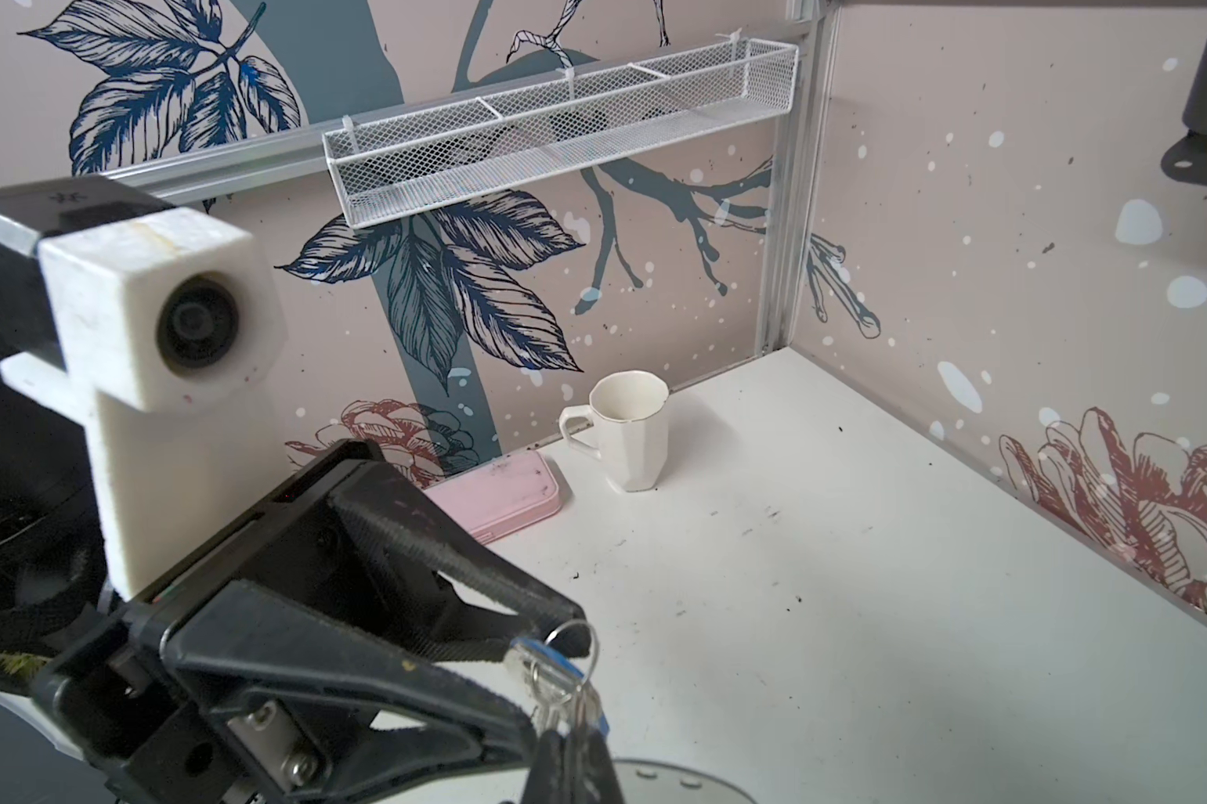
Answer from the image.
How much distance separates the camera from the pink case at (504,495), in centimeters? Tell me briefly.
From the viewpoint of this photo, the pink case at (504,495) is 60.0cm away.
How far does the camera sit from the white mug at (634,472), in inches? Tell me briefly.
The z-distance from the camera to the white mug at (634,472) is 23.2in.
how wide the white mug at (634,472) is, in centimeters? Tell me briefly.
The white mug at (634,472) is approximately 10.7cm in width.
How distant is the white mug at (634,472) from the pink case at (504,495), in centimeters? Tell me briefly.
The pink case at (504,495) and the white mug at (634,472) are 14.9cm apart.
